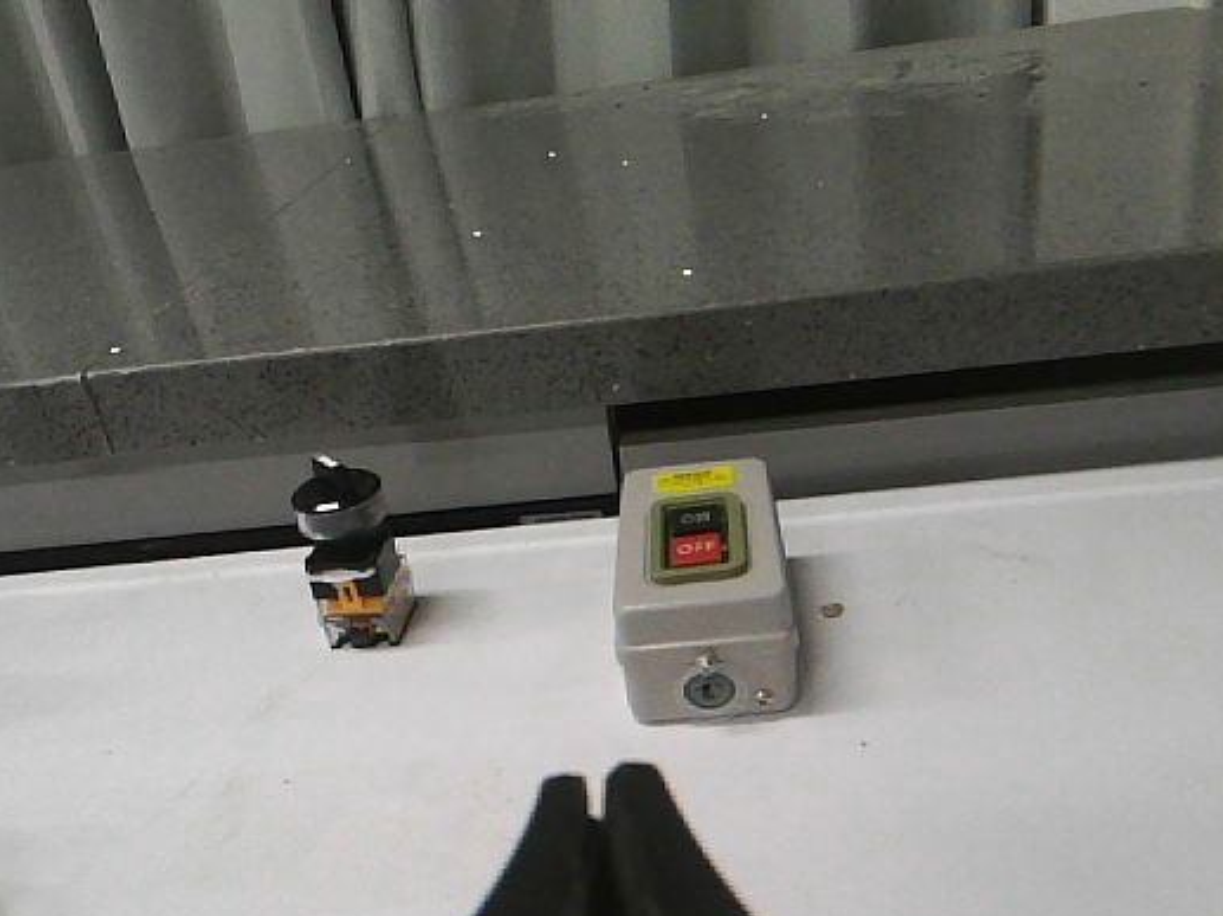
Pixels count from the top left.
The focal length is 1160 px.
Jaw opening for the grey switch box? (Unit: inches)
2
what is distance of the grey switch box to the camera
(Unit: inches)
15
